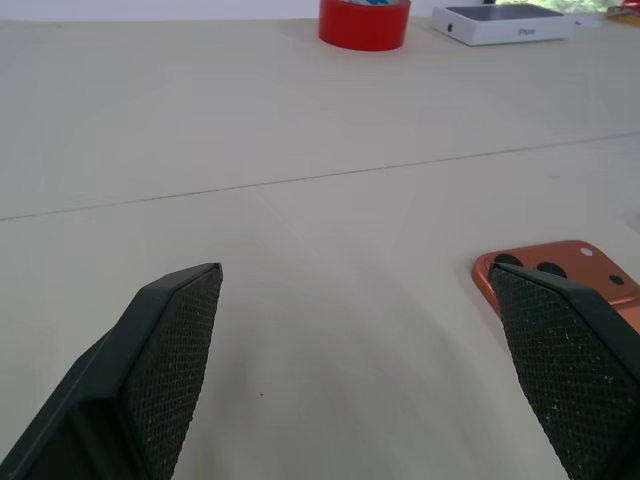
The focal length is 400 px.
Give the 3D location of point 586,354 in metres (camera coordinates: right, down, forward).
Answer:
(0.045, 0.019, 0.066)

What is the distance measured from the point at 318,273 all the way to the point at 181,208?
0.282 ft

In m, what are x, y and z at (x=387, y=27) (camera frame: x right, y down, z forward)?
(0.073, -0.231, 0.421)

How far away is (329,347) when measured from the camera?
0.15 m

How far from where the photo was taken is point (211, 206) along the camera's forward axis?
213 mm

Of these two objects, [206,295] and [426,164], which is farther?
[426,164]

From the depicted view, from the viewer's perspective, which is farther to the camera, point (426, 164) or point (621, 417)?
point (426, 164)

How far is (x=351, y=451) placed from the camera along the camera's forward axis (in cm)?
12.0

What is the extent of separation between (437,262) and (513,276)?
0.10 metres

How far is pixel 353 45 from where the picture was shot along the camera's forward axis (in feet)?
1.43

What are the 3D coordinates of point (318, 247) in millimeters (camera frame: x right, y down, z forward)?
(-1, 3, 192)

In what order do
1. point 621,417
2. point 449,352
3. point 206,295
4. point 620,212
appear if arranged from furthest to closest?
point 620,212 > point 449,352 > point 206,295 > point 621,417

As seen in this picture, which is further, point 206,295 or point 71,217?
point 71,217

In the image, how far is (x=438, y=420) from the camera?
128 millimetres

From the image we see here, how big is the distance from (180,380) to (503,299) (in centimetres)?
7.7

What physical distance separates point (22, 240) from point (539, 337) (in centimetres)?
21.8

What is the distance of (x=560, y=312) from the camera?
2.85 inches

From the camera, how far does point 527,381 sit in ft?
0.28

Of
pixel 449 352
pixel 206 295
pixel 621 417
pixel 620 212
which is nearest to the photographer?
pixel 621 417

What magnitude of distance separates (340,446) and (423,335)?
0.186ft

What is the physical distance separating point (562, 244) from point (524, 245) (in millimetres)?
17

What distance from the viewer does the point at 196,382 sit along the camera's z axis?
83 millimetres

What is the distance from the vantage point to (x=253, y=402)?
125 millimetres
